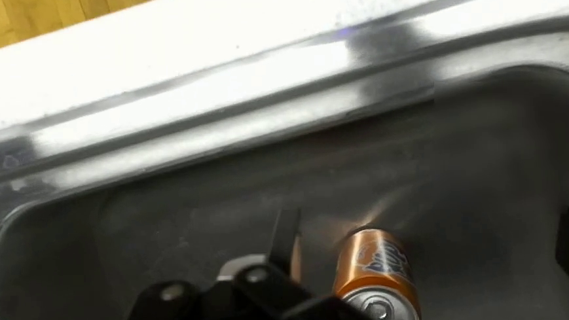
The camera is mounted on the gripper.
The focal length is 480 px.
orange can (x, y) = (374,260)
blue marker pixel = Blue marker not visible
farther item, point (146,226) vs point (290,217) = Point (146,226)
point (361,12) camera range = 0.23 m
